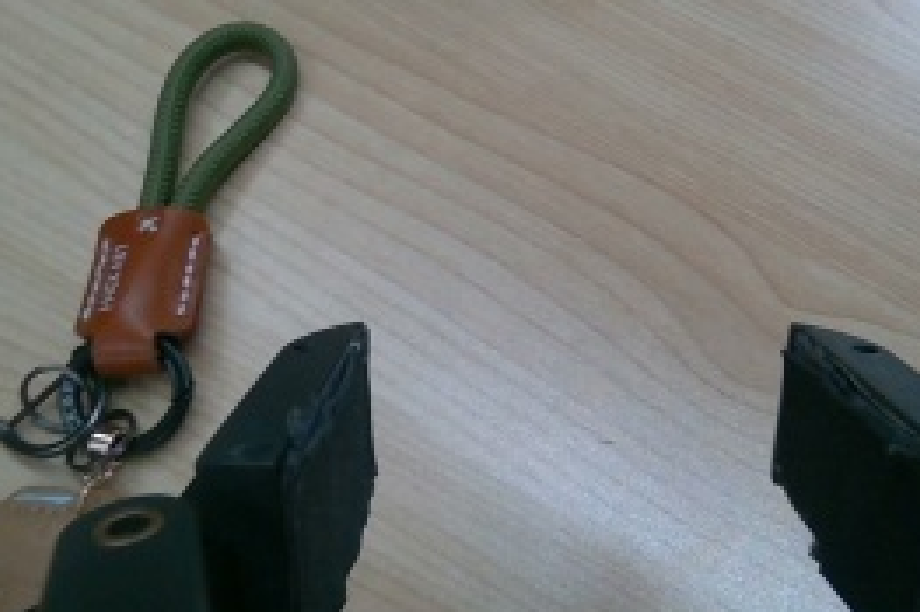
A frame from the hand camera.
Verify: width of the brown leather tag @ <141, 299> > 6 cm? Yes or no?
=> no
